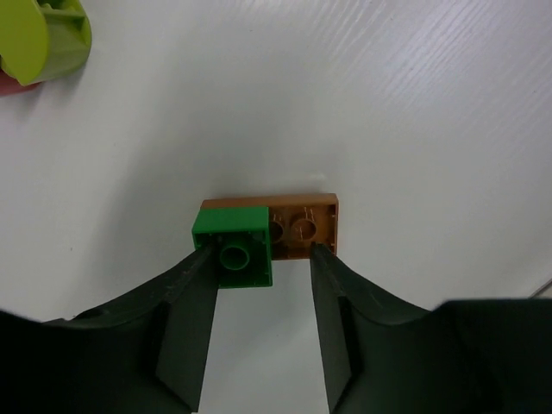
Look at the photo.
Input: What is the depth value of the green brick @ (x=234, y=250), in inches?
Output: 5.9 inches
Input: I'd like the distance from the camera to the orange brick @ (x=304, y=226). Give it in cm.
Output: 15.8 centimetres
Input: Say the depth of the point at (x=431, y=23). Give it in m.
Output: 0.137 metres
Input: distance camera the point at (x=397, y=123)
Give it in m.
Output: 0.155 metres
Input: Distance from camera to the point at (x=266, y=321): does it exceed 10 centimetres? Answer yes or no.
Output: yes
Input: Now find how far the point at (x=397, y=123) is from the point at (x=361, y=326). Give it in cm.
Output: 11.9 centimetres
